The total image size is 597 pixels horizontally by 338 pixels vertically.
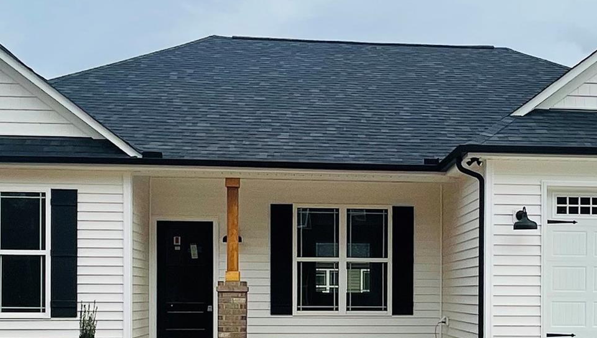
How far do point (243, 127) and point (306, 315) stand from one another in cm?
303

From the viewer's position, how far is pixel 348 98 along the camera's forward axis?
556 inches

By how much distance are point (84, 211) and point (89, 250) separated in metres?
0.51

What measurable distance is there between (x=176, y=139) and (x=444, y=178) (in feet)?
12.6

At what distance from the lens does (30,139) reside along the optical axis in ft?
38.7

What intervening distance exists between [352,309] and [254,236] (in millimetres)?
1892

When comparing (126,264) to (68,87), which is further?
(68,87)

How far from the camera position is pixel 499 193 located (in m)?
10.3

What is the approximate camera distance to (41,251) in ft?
37.8

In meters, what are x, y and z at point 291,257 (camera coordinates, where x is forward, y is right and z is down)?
(13.19, -0.09, 1.36)

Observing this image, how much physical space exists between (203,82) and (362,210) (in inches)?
145

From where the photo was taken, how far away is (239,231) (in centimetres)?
1322

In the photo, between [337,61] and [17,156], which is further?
[337,61]

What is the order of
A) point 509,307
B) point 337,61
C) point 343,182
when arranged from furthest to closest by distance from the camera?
point 337,61 → point 343,182 → point 509,307

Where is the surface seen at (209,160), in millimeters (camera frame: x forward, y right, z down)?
(11487, -1164, -115)

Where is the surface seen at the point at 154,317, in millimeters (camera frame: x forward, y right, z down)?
(13257, -2157, 2255)

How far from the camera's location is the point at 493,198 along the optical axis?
404 inches

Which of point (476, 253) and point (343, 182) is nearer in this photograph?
point (476, 253)

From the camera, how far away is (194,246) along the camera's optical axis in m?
13.4

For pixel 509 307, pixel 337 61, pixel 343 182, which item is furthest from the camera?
pixel 337 61

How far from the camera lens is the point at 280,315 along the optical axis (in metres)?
13.2

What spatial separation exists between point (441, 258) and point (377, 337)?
1589mm

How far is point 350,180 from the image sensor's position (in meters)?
12.3
